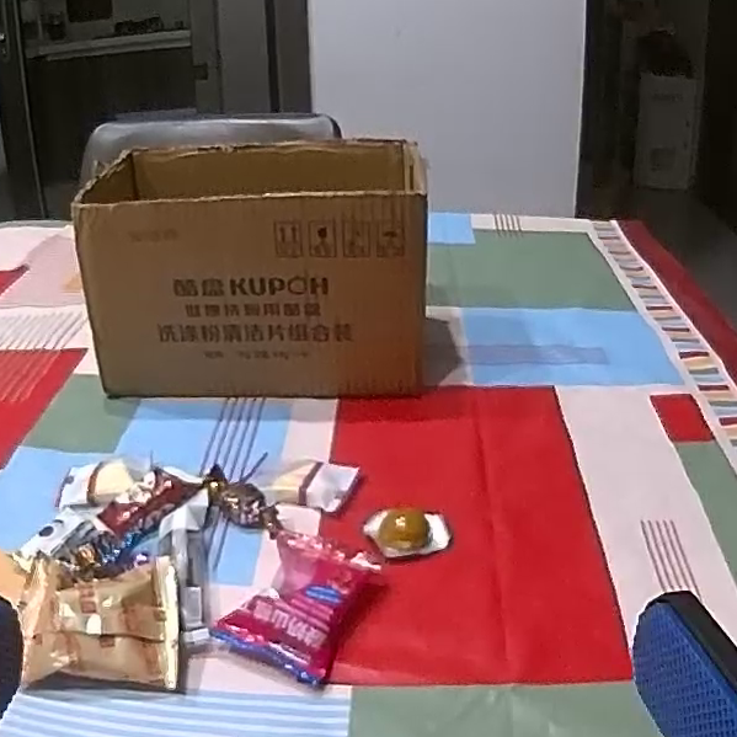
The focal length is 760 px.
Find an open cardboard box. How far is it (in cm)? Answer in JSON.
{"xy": [256, 273], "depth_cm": 48.3}
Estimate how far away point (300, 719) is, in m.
0.304
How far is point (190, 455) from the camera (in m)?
0.480
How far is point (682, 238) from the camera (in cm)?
287.5
